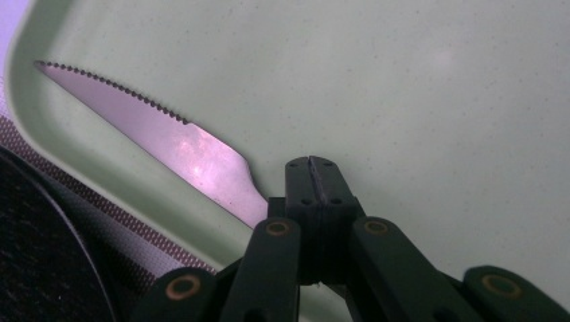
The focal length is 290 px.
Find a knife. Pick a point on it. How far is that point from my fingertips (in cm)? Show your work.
Where the fingertips would meet: at (309, 180), depth ≈ 11.4 cm
Knife: at (195, 154), depth ≈ 12.0 cm
Forward = object depth - fingertip depth = 12.0 - 11.4 = 0.6 cm
Right of the fingertips ≈ -4.6 cm
Down from the fingertips ≈ -1.0 cm
Total distance = √(forward² + right² + down²) = √(0.6² + (-4.6)² + (-1.0)²) = 4.7 cm
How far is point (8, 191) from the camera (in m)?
0.110
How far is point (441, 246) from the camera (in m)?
0.110
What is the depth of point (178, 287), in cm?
5.3
